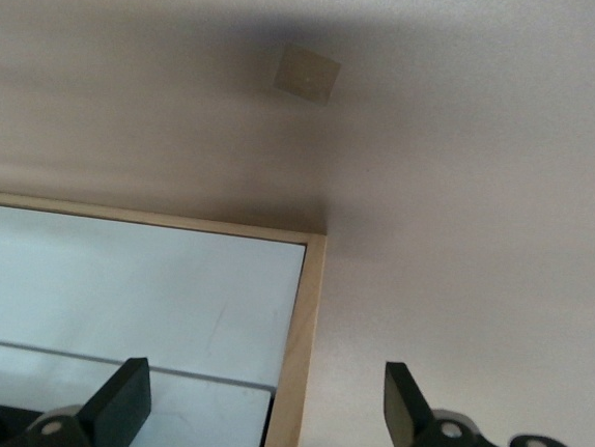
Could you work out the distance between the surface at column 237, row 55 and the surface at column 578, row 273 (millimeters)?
236 mm.

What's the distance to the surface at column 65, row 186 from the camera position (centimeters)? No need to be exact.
26 cm.

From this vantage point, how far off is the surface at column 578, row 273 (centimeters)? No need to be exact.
24 cm.

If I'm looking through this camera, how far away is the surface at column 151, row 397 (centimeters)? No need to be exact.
16 cm.

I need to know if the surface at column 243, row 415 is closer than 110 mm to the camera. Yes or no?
No.

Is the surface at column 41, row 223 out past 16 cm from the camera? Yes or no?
Yes.

